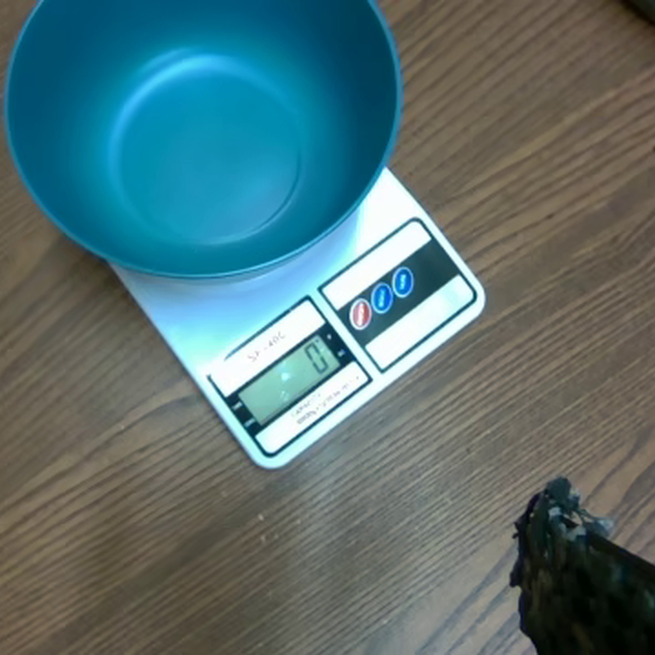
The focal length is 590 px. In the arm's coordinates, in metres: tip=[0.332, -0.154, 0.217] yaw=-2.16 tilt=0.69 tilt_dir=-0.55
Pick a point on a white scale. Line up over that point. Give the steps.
White scale: pixel (295, 339)
Where the gripper would land: (254, 489)
Error right in the picture ≈ 0.021 m
Error up in the picture ≈ 0.077 m
Picture right, in the arm's axes = (cos(yaw), sin(yaw)) = (cos(-2.16), sin(-2.16)) = (-0.556, -0.831)
Picture up, in the arm's axes = (-sin(yaw), cos(yaw)) = (0.831, -0.556)
Move = error right × picture right + error up × picture up = 0.021 × (-0.556, -0.831) + 0.077 × (0.831, -0.556) = (0.052, -0.060) m
Goal = tip + move = (0.332, -0.154) + (0.052, -0.060) = (0.384, -0.214) m
Length of the move = √(0.052² + (-0.060)²) = 0.079 m
Lined up already (within 0.02 m)? 0.079 ≥ 0.02, so no
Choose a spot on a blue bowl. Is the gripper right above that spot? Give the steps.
Blue bowl: pixel (206, 110)
Where the gripper would land: (254, 489)
Error right in the picture ≈ -0.025 m
Error up in the picture ≈ 0.195 m
Picture right, in the arm's axes = (cos(yaw), sin(yaw)) = (cos(-2.16), sin(-2.16)) = (-0.556, -0.831)
Picture up, in the arm's axes = (-sin(yaw), cos(yaw)) = (0.831, -0.556)
Move = error right × picture right + error up × picture up = -0.025 × (-0.556, -0.831) + 0.195 × (0.831, -0.556) = (0.176, -0.088) m
Goal = tip + move = (0.332, -0.154) + (0.176, -0.088) = (0.508, -0.242) m
Length of the move = √(0.176² + (-0.088)²) = 0.197 m
Lined up (within 0.02 m)? 0.197 ≥ 0.02, so no
